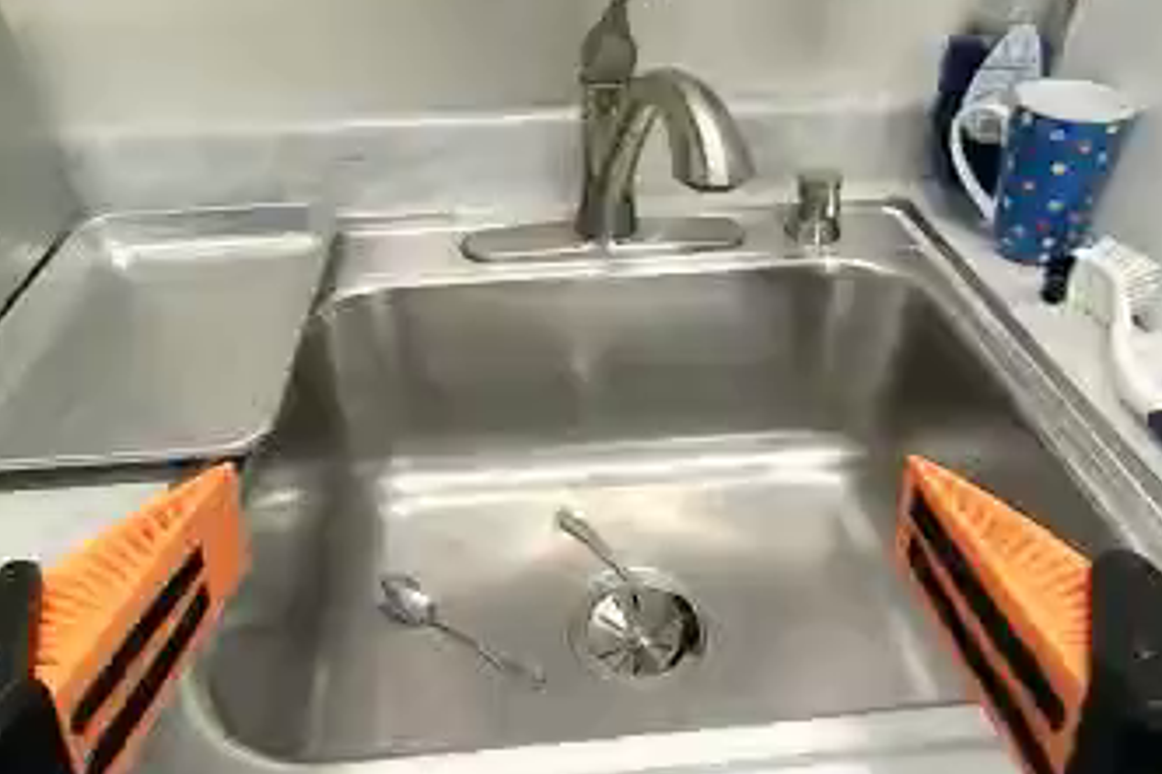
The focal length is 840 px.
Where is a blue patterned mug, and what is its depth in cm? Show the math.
Location: (1072, 120)
Edges: (1005, 253), (1077, 82)
Size in the image = √((1077 - 1005)² + (253 - 82)²) = 186 px
Actual size ≈ 15.2 cm
Depth = focal length × actual size / size in the image = 840 × 15.2 / 186 = 68.6 cm
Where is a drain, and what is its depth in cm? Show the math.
Location: (638, 628)
Edges: (572, 623), (705, 623)
Size in the image = 705 - 572 = 133 px
Actual size ≈ 11.1 cm
Depth = focal length × actual size / size in the image = 840 × 11.1 / 133 = 70.1 cm
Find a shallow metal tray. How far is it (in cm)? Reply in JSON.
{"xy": [148, 344], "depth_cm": 66.5}
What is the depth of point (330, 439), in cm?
69.4
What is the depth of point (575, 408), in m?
0.797
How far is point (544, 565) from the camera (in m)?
0.742
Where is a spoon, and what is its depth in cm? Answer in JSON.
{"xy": [411, 607], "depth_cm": 69.5}
